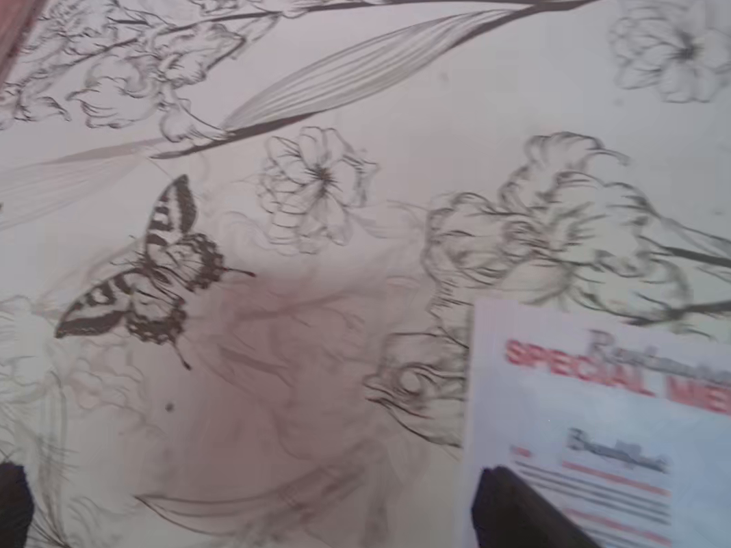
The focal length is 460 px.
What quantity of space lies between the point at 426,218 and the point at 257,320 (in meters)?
0.084

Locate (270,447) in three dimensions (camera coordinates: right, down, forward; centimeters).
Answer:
(-3.7, 6.0, 17.3)

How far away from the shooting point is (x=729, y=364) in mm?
192

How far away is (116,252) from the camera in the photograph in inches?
7.79

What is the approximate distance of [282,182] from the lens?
0.700 ft

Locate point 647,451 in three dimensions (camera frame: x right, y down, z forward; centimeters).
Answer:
(8.7, 5.3, 18.0)

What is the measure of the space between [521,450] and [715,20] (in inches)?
8.36

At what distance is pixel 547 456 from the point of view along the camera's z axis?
17.8cm

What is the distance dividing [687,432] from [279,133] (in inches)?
7.40

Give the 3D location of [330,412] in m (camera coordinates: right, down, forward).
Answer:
(-0.015, 0.048, 0.178)

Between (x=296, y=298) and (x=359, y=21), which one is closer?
(x=296, y=298)

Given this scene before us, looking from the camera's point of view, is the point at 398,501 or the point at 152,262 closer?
the point at 398,501

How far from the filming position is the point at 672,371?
0.190 m

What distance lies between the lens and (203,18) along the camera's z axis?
254 mm

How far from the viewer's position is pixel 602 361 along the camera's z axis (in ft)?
0.623

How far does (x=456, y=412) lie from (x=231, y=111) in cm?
16.8

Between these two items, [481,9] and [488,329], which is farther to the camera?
[481,9]

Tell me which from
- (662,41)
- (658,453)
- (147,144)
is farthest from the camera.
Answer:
(662,41)

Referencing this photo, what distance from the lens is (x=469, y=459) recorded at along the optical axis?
176 millimetres

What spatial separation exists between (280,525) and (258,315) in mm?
72

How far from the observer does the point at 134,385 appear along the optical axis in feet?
0.581

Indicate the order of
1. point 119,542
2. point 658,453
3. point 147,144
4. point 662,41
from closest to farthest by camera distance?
1. point 119,542
2. point 658,453
3. point 147,144
4. point 662,41

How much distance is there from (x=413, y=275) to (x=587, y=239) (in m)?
0.069
